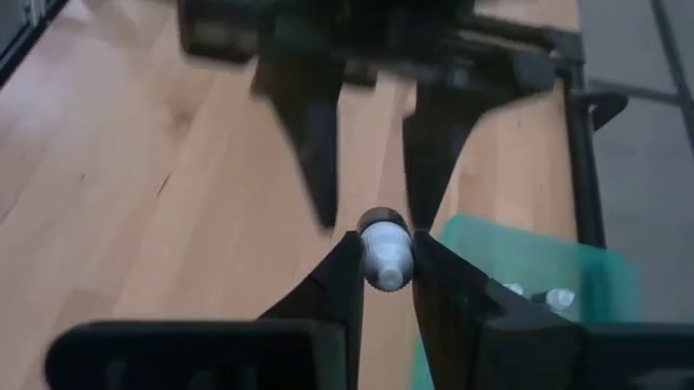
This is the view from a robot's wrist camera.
Say how far the spot at (78,308) is from the spot at (369,225). Report lengths in meters. Number only. -> 0.353
The spot at (599,282) is less than 0.75 meters from camera, true? -> yes
I'd like the distance from the camera to the spot at (578,271). Report lengths in meters. Number only. -> 0.375
What's the camera depth reading for the spot at (369,225) (meters)? Number only. -> 0.113
Which is more close to camera, the spot at (78,308) or the spot at (342,251)? -> spot at (342,251)
In this picture, how far from the camera is the spot at (71,282) (meters)? Number only. -> 0.338
